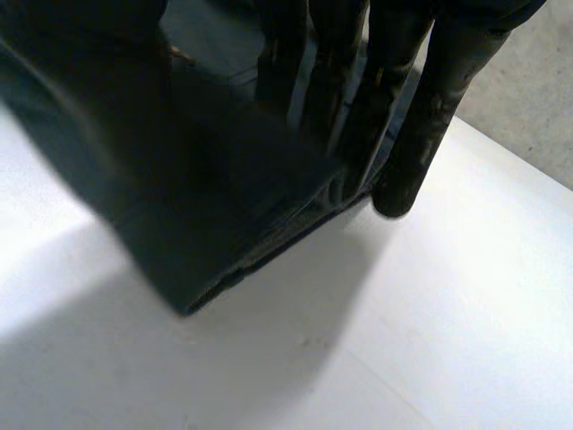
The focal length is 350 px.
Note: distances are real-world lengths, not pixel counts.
- how far between the spot at pixel (x=501, y=108) and the spot at pixel (x=281, y=390)
- about 0.578 metres
- How much farther than the spot at pixel (x=281, y=390) is the spot at pixel (x=501, y=108) from the camera?
- about 0.422 metres
- So how far is the spot at pixel (x=22, y=280) from the spot at pixel (x=153, y=355)?
- about 0.045 metres
